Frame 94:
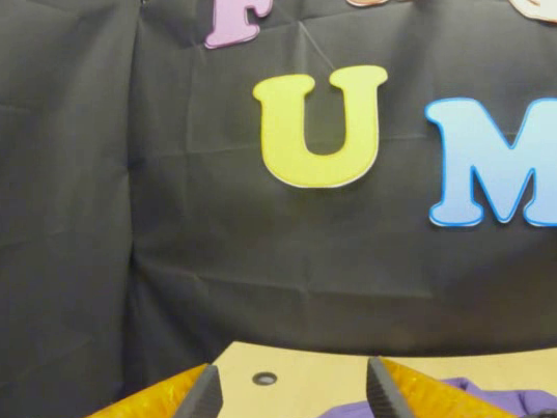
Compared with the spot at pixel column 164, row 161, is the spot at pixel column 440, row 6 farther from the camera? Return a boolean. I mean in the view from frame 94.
False

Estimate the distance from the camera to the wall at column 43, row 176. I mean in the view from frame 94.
78.7 cm from the camera.

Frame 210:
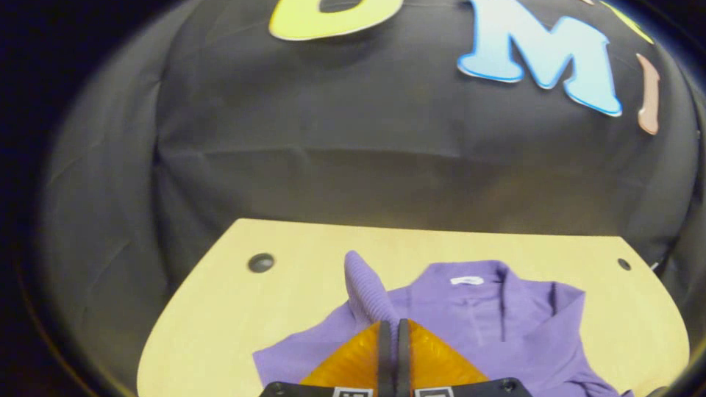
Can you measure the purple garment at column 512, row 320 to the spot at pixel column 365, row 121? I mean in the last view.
About 47.1 cm, straight-line.

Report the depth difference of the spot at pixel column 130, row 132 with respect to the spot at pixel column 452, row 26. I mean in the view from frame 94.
Roughly 48.7 cm farther from the camera.

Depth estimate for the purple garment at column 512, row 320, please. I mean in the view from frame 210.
Somewhere near 22.4 cm.

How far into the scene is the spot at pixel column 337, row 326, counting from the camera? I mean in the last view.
About 25.5 cm.

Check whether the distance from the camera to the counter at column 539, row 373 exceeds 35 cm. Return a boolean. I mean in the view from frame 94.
True

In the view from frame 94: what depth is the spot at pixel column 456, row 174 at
About 66.2 cm.

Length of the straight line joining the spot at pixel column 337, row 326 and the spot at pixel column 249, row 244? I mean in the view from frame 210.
My estimate is 27.4 cm.

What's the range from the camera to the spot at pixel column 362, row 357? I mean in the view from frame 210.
That's 8.2 cm.

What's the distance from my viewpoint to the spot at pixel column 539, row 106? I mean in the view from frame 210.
It's about 31.9 cm away.

